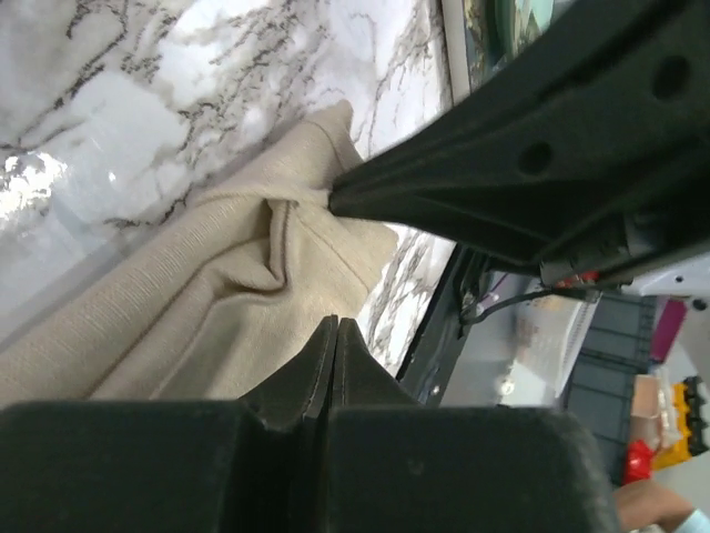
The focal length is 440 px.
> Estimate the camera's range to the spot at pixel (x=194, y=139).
approx. 0.136 metres
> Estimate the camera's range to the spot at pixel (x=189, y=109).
approx. 0.132 metres
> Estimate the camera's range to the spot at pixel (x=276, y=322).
approx. 0.160 metres
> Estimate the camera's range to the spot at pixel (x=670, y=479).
approx. 2.028 metres
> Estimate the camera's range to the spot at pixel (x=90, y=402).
approx. 0.034 metres
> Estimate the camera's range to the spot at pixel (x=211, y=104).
approx. 0.139 metres
